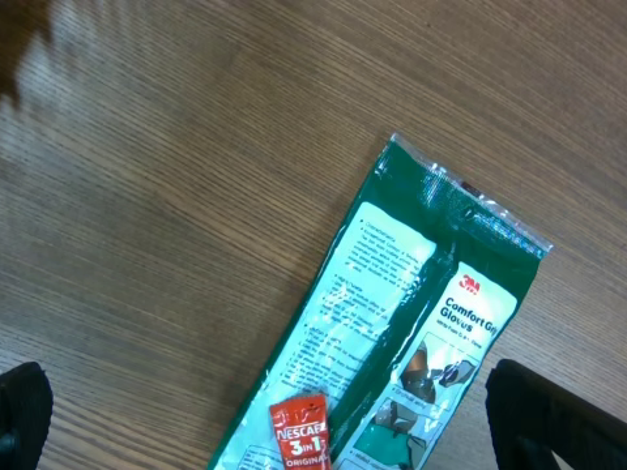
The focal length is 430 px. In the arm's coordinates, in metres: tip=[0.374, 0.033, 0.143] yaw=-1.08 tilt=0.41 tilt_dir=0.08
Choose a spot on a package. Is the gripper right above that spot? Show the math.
Package: pixel (414, 299)
Going straight down, the gripper lands at: (222, 273)
Offset right in the picture ≈ 0.113 m
Offset up in the picture ≈ -0.016 m
Picture right, in the arm's axes = (cos(yaw), sin(yaw)) = (cos(-1.08), sin(-1.08)) = (0.471, -0.882)
Picture up, in the arm's axes = (-sin(yaw), cos(yaw)) = (0.882, 0.471)
Move = offset right × picture right + offset up × picture up = 0.113 × (0.471, -0.882) + (-0.016) × (0.882, 0.471) = (0.039, -0.107) m
New position = tip + move = (0.374, 0.033) + (0.039, -0.107) = (0.413, -0.074) m
Distance to move = √(0.039² + (-0.107)²) = 0.114 m
Lined up (within 0.02 m)? 0.114 ≥ 0.02, so no
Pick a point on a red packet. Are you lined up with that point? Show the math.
Red packet: pixel (298, 415)
Going straight down, the gripper lands at: (222, 273)
Offset right in the picture ≈ 0.043 m
Offset up in the picture ≈ -0.083 m
Picture right, in the arm's axes = (cos(yaw), sin(yaw)) = (cos(-1.08), sin(-1.08)) = (0.471, -0.882)
Picture up, in the arm's axes = (-sin(yaw), cos(yaw)) = (0.882, 0.471)
Move = offset right × picture right + offset up × picture up = 0.043 × (0.471, -0.882) + (-0.083) × (0.882, 0.471) = (-0.053, -0.077) m
New position = tip + move = (0.374, 0.033) + (-0.053, -0.077) = (0.321, -0.044) m
Distance to move = √((-0.053)² + (-0.077)²) = 0.093 m
Lined up (within 0.02 m)? 0.093 ≥ 0.02, so no
